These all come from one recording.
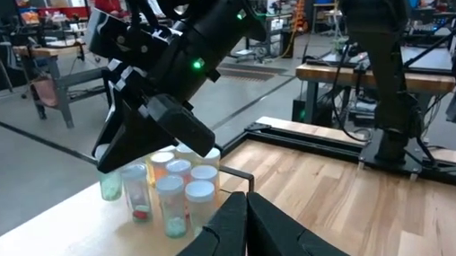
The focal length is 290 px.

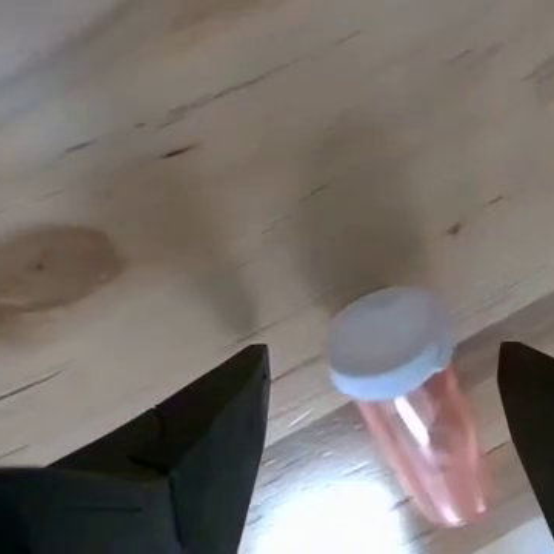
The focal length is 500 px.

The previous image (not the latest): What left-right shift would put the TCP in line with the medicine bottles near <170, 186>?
left 60 mm

